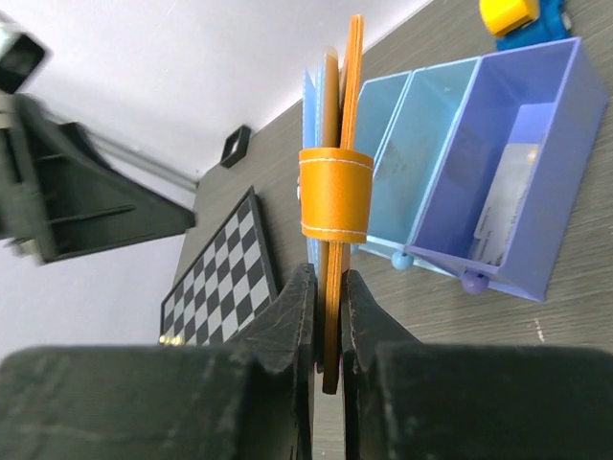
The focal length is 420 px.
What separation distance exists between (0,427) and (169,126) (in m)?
0.922

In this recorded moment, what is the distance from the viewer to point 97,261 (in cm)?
86.1

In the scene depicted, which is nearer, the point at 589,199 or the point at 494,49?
the point at 589,199

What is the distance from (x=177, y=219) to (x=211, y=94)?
1.844 ft

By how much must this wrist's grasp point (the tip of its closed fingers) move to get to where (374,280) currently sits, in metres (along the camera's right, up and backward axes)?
(0.062, -0.035, -0.274)

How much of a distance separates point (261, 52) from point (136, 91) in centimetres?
27.8

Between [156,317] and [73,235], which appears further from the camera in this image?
[156,317]

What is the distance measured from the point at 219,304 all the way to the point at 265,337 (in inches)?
22.10

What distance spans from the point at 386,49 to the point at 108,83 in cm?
52.8

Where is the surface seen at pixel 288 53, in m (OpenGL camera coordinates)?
(-0.028, 0.286, -0.673)

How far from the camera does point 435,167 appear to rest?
0.408 metres

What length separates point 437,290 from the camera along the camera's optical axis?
35.7 cm

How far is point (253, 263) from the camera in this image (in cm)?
59.2

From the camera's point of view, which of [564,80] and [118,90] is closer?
[564,80]

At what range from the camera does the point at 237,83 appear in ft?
2.462

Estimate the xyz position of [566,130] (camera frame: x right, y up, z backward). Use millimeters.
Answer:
(173, 66, -262)

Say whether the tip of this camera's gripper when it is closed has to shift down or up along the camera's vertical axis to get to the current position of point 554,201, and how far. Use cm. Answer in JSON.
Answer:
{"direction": "up", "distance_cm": 3.6}

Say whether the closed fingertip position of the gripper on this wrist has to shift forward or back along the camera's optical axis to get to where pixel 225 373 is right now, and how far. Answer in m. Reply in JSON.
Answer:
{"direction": "back", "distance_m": 0.114}

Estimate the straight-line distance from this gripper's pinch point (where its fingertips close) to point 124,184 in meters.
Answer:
0.185

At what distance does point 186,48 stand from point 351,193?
2.243ft

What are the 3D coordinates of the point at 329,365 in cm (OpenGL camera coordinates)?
(0.6, -3.6, -11.1)

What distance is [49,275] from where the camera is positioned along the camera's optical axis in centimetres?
80.4

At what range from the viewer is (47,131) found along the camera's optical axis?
0.851ft

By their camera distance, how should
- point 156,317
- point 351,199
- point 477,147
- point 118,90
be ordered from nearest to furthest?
point 351,199 < point 477,147 < point 118,90 < point 156,317

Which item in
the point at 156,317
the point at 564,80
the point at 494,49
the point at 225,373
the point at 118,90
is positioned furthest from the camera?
the point at 156,317

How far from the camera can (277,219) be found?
24.73 inches

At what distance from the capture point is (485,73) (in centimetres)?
31.6
